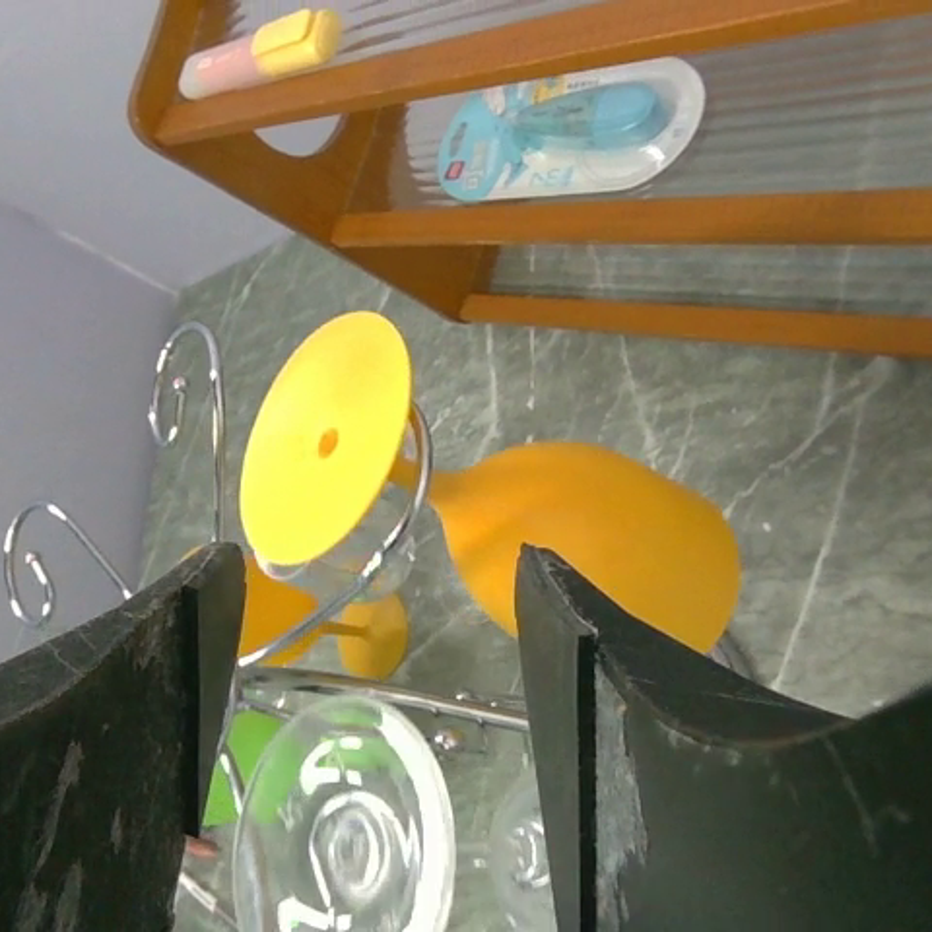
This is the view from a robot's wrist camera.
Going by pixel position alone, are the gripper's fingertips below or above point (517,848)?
The gripper's fingertips appear above point (517,848) in the picture.
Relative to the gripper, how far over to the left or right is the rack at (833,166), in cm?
20.4 centimetres right, approximately.
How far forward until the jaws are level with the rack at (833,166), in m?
Approx. 0.280 metres.
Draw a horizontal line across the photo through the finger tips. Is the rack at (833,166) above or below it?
The rack at (833,166) appears above the finger tips in the photo.
